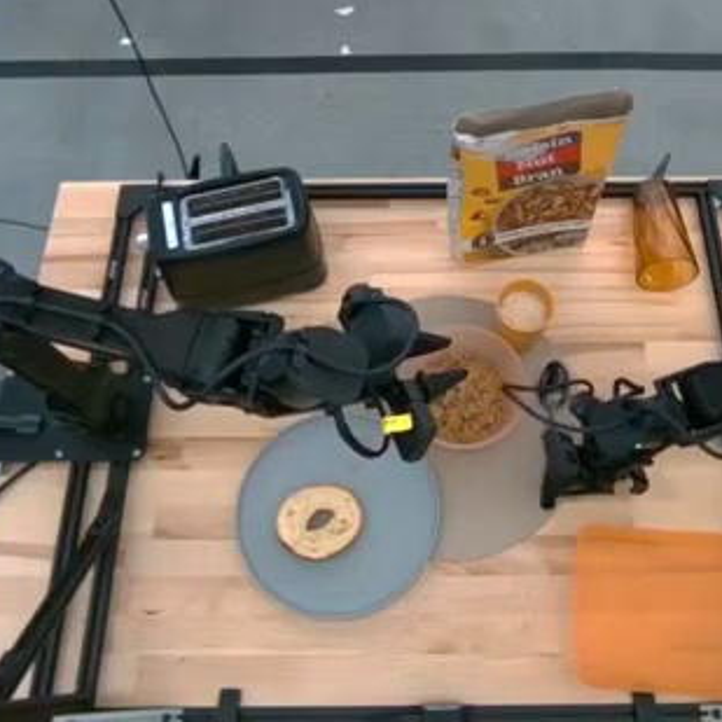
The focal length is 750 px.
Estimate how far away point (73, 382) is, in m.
0.86
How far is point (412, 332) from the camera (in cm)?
65.2
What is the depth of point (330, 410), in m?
0.69
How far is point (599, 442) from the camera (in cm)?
91.2
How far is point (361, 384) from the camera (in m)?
0.67
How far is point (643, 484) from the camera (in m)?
0.96
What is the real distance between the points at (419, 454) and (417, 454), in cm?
0.3
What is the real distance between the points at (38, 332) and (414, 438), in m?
0.33
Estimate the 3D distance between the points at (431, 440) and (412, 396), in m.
0.04
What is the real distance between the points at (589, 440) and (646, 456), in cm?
7.2
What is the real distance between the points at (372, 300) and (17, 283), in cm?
30.1
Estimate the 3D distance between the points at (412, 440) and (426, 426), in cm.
1.8
